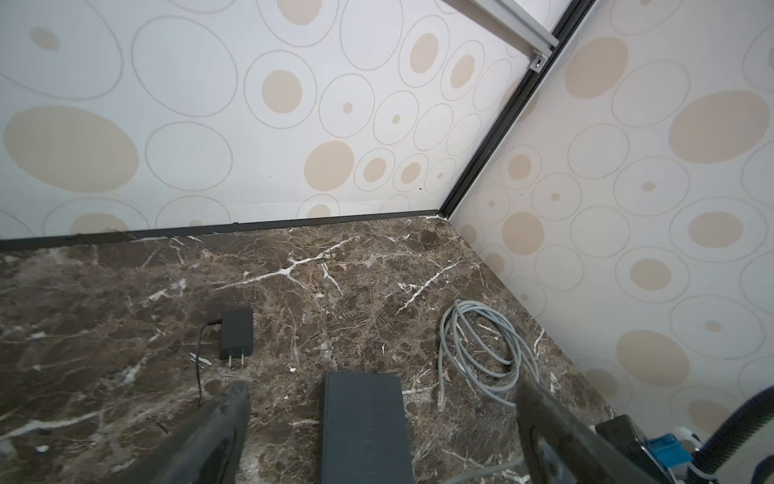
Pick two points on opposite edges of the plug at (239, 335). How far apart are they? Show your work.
Real size ≈ 3.5 cm
Endpoints: (221, 335), (252, 336)
Size in the image = √((252 − 221)² + (336 − 335)²) = 31 px
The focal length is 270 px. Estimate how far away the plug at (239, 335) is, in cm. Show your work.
Depth = focal length × real size ÷ size in the image = 270 × 3.5 ÷ 31 = 30.5 cm
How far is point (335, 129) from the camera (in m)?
0.482
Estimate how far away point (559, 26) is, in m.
0.571
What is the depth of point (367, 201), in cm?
65.6
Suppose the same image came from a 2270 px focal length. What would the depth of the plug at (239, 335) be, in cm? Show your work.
Depth = focal length × real size ÷ size in the image = 2270 × 3.5 ÷ 31 = 256.3 cm
